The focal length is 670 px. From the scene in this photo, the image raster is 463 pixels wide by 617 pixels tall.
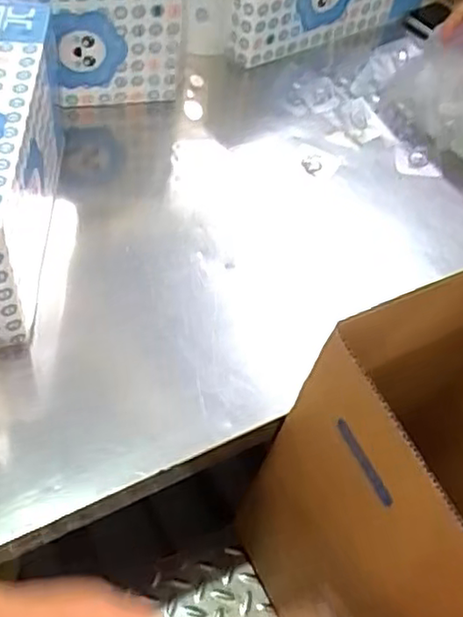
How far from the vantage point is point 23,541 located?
1.787ft

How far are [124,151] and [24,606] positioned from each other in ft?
2.218

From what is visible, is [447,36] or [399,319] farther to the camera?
[447,36]

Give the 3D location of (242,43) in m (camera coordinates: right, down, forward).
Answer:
(0.013, -0.353, 0.925)

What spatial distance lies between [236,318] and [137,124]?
0.340 metres

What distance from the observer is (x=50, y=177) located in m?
0.712

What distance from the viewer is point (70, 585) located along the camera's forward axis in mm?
370

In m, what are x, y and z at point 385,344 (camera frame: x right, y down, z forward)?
(0.130, 0.031, 0.581)

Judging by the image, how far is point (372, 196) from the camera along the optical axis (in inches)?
32.28

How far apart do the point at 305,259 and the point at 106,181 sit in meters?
0.354

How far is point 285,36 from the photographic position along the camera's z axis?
0.935 metres

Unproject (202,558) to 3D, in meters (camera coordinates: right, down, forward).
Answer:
(-0.037, 0.320, 0.847)

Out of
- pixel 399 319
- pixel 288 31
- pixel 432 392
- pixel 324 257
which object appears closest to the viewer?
pixel 399 319

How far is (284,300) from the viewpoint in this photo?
28.17 inches

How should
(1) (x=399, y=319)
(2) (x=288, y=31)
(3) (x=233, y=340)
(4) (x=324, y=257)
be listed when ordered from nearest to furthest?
1. (1) (x=399, y=319)
2. (3) (x=233, y=340)
3. (4) (x=324, y=257)
4. (2) (x=288, y=31)

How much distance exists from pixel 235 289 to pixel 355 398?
24.0 centimetres

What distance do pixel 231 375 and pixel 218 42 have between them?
1.665ft

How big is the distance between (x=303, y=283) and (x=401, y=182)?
214 millimetres

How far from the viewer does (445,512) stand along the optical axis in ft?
1.422

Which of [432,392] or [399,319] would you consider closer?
[399,319]

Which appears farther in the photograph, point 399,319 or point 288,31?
point 288,31

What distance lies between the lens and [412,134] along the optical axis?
90.7 centimetres

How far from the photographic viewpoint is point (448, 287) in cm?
55.9
